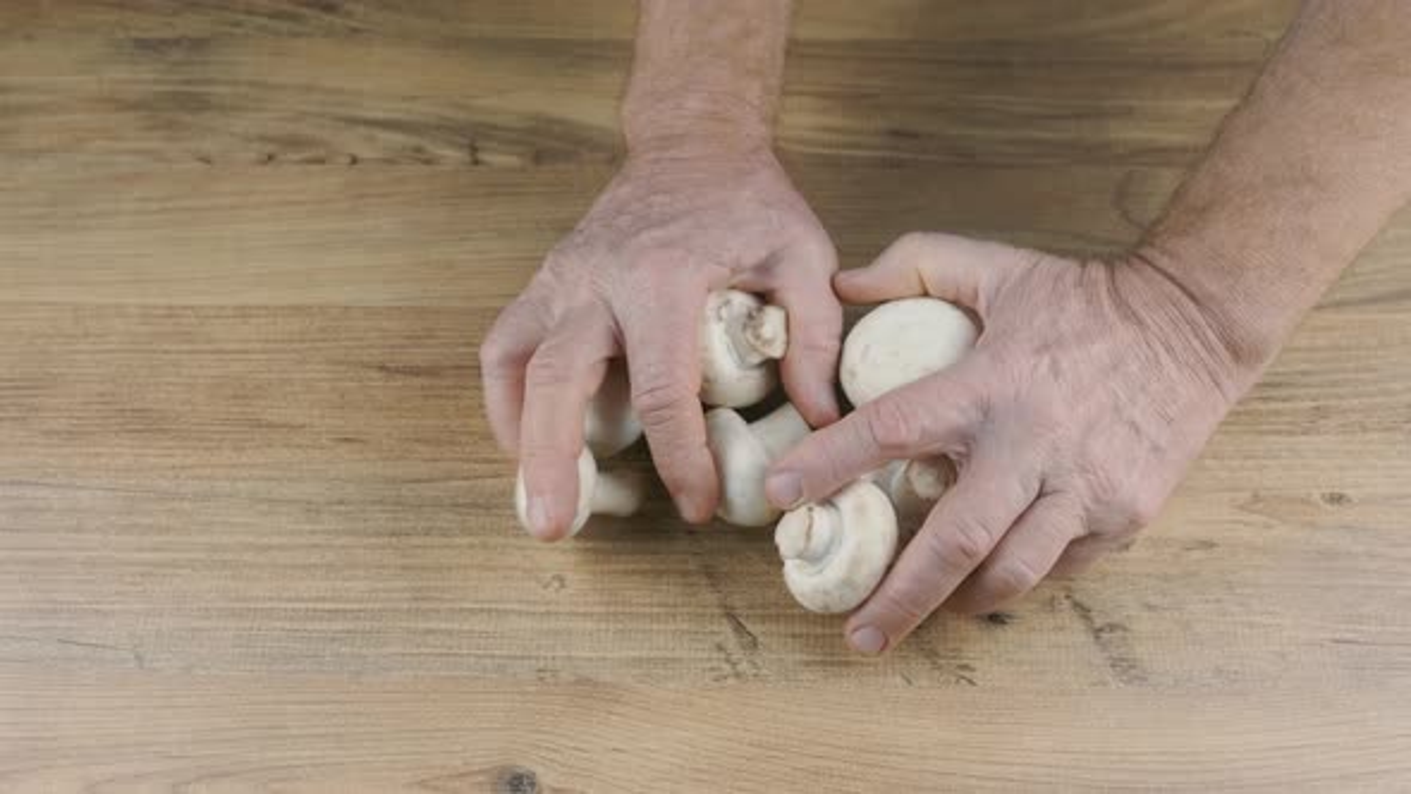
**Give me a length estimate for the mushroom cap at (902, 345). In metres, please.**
~0.051 m

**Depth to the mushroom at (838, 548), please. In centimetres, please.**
~68.9 cm

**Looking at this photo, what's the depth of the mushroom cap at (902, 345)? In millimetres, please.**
~712 mm

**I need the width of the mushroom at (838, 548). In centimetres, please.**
~4.9 cm

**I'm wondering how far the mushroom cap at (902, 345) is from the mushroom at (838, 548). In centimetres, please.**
~7.9 cm

